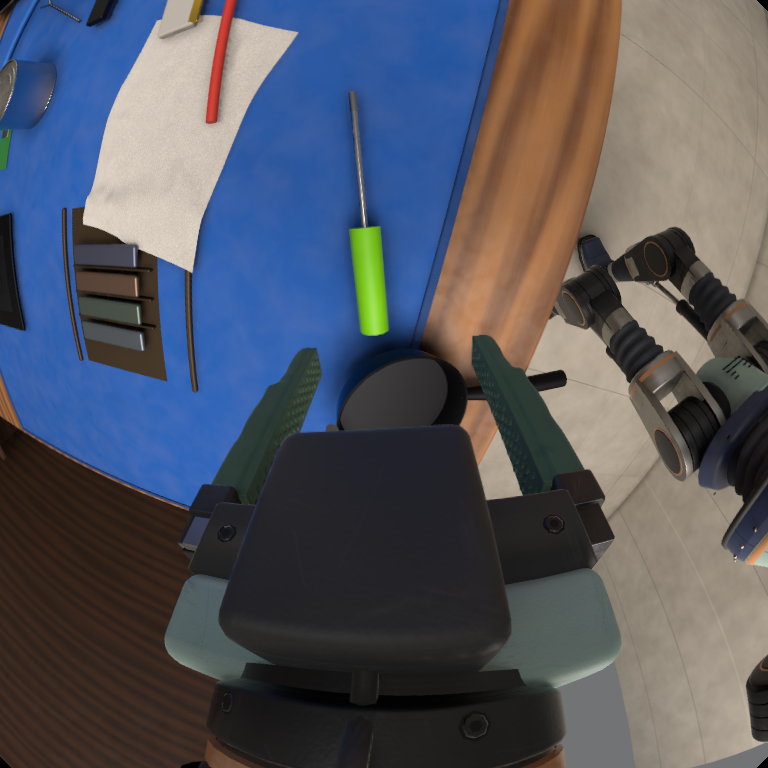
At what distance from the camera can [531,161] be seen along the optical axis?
24.1 cm

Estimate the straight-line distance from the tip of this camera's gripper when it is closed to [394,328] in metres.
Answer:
0.164

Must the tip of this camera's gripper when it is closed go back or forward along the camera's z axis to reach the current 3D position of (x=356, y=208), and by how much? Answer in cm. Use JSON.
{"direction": "forward", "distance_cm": 9.7}

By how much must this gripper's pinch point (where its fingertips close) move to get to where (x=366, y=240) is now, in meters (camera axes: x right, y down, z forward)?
(-0.021, -0.107, 0.088)

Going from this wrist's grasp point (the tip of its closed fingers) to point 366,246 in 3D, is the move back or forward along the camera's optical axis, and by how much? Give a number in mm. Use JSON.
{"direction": "forward", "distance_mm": 91}

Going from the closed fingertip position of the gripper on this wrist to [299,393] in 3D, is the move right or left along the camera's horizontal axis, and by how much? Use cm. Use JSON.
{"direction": "left", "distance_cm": 4.2}

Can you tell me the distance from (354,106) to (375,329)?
209mm

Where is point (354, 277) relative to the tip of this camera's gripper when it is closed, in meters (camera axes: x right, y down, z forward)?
(-0.033, -0.082, 0.115)

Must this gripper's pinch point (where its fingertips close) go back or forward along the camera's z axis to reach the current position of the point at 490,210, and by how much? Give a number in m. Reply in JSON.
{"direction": "forward", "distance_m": 0.104}

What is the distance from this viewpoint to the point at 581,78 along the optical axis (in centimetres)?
17.9

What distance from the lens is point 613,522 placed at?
1.687 m

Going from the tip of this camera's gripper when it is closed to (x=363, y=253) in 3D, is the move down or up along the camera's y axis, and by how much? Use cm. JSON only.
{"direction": "up", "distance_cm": 9.7}

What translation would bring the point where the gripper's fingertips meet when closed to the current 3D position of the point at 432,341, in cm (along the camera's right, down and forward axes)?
(4.7, -3.1, 18.0)

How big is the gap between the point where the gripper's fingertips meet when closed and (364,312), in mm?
136

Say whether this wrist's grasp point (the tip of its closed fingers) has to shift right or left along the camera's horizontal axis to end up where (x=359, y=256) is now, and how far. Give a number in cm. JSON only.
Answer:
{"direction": "left", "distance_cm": 2.7}

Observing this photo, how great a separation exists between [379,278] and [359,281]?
0.71 inches

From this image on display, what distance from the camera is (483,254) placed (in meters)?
0.296

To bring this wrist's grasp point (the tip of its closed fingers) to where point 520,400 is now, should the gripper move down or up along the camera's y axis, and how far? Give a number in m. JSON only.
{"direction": "down", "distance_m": 0.021}

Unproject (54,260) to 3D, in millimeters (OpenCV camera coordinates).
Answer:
(-485, -182, 269)

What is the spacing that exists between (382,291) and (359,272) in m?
0.028
